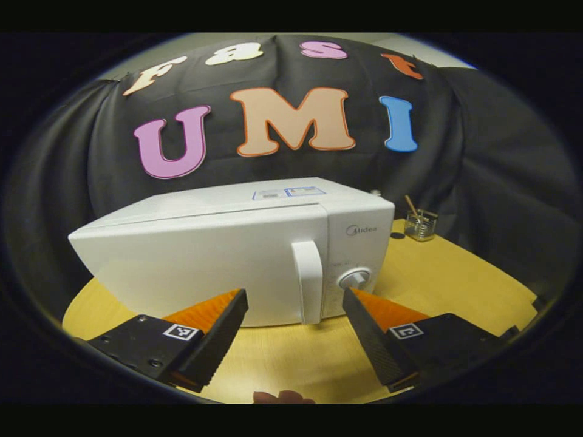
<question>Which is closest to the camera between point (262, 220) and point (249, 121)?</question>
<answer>Point (262, 220)</answer>
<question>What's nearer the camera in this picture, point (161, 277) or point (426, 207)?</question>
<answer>Point (161, 277)</answer>
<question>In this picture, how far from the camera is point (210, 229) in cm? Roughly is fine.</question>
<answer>17 cm</answer>
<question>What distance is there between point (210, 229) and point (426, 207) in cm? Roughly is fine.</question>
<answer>74 cm</answer>
